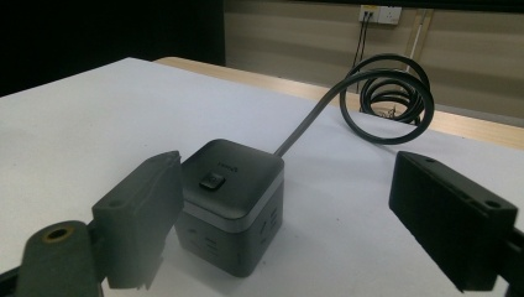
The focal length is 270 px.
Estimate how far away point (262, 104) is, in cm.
36.3
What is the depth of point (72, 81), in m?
0.452
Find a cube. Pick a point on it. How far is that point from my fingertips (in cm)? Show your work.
Where the fingertips would meet: pixel (282, 163), depth: about 11.2 cm
Cube: pixel (231, 201), depth: about 14.3 cm
Ahead = object depth - fingertip depth = 14.3 - 11.2 = 3.1 cm
Right of the fingertips: about -2.5 cm
Down from the fingertips: about 2.2 cm
Total distance = sqrt(ahead^2 + right^2 + down^2) = sqrt(3.1^2 + (-2.5)^2 + 2.2^2) = 4.5 cm
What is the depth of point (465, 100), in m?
1.216
